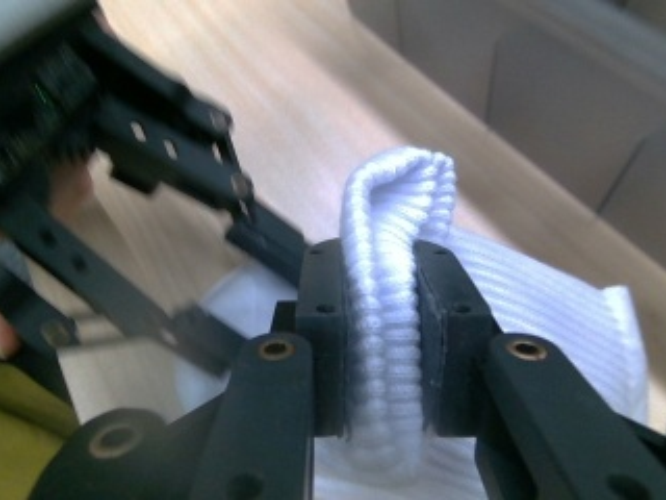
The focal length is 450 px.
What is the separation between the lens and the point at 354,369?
0.279ft

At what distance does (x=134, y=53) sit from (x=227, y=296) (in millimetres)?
88

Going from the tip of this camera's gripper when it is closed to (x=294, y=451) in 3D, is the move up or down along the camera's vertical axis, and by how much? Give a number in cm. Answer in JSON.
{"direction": "down", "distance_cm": 1.6}

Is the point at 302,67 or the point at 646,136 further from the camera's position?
the point at 302,67

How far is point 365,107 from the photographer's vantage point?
21.7cm

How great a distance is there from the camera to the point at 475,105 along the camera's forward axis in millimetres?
193

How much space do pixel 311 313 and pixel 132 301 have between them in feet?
0.230

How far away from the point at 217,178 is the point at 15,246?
58 millimetres

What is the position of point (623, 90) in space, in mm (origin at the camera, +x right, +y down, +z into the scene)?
(80, -44, 122)

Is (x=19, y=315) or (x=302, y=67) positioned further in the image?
(x=302, y=67)

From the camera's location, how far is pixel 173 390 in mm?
172

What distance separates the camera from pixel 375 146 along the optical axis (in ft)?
0.676

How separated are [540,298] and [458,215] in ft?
0.187

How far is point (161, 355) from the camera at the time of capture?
179 mm

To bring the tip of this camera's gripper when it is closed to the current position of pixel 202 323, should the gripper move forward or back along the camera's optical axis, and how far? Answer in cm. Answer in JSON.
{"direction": "forward", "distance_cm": 1.8}

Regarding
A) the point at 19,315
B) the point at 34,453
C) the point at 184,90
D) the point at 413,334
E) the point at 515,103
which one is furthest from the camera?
the point at 34,453

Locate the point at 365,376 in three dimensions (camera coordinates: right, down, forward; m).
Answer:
(0.006, 0.023, 0.084)

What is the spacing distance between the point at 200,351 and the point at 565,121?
13.9 cm

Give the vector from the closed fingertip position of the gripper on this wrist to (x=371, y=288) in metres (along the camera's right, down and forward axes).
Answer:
(-0.002, 0.001, -0.021)

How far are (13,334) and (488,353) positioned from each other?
11.2 centimetres

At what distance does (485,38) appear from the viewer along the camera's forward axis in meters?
0.158

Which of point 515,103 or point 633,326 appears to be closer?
point 633,326

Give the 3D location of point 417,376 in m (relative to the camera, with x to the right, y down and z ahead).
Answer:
(0.016, 0.023, 0.084)

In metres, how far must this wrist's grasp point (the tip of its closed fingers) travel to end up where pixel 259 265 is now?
0.074

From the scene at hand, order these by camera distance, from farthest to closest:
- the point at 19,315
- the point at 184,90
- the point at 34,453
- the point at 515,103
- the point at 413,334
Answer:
1. the point at 34,453
2. the point at 515,103
3. the point at 184,90
4. the point at 19,315
5. the point at 413,334

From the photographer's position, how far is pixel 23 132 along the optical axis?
118 mm

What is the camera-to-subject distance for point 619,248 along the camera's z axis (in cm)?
16.4
